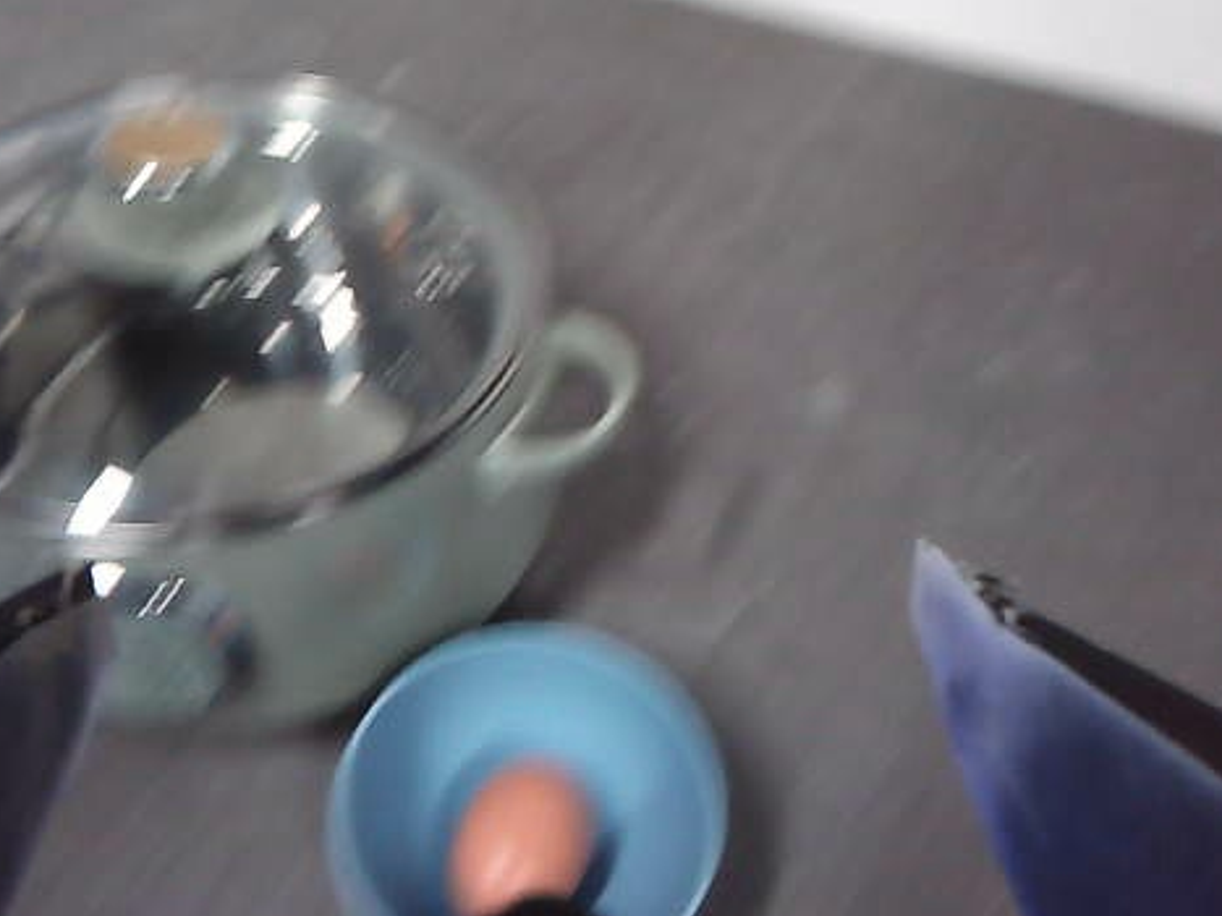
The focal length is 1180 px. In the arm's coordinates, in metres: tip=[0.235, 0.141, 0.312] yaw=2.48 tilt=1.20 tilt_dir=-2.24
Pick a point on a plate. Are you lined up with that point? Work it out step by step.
Plate: pixel (414, 768)
Spot straight below the gripper: (504, 901)
Offset right in the picture ≈ -0.028 m
Offset up in the picture ≈ 0.126 m
Picture right, in the arm's axes = (cos(yaw), sin(yaw)) = (cos(2.48), sin(2.48)) = (-0.789, 0.614)
Picture up, in the arm's axes = (-sin(yaw), cos(yaw)) = (-0.614, -0.789)
Move = offset right × picture right + offset up × picture up = -0.028 × (-0.789, 0.614) + 0.126 × (-0.614, -0.789) = (-0.055, -0.117) m
New position = tip + move = (0.235, 0.141) + (-0.055, -0.117) = (0.180, 0.024) m
Length of the move = √((-0.055)² + (-0.117)²) = 0.129 m
Lined up (within 0.02 m)? 0.129 ≥ 0.02, so no
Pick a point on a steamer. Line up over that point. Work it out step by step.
Steamer: pixel (228, 425)
Spot straight below the gripper: (504, 901)
Offset right in the picture ≈ -0.122 m
Offset up in the picture ≈ 0.289 m
Picture right, in the arm's axes = (cos(yaw), sin(yaw)) = (cos(2.48), sin(2.48)) = (-0.789, 0.614)
Picture up, in the arm's axes = (-sin(yaw), cos(yaw)) = (-0.614, -0.789)
Move = offset right × picture right + offset up × picture up = -0.122 × (-0.789, 0.614) + 0.289 × (-0.614, -0.789) = (-0.081, -0.303) m
New position = tip + move = (0.235, 0.141) + (-0.081, -0.303) = (0.154, -0.162) m
Length of the move = √((-0.081)² + (-0.303)²) = 0.314 m
Lined up before moving (within 0.02 m)? 0.314 ≥ 0.02, so no
